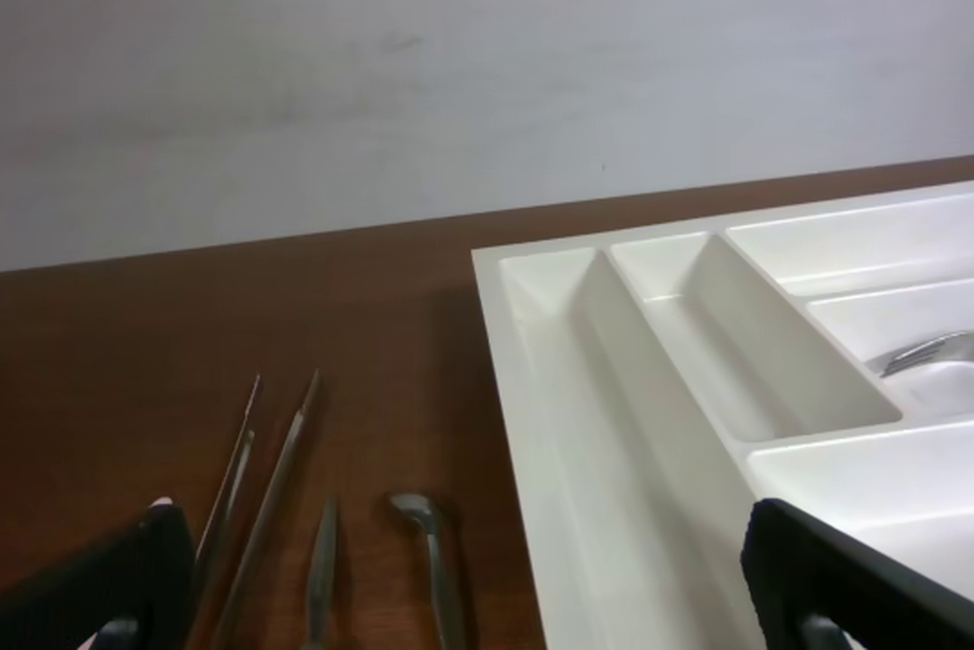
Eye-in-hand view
Q: Which side would I find the tray at <693, 333> on relative to my fingers, left or right?
A) left B) right
A: B
Q: Along the approach vector, what's the offset from the TCP to the tray at <693, 333>?
A) 29 centimeters B) 18 centimeters
A: A
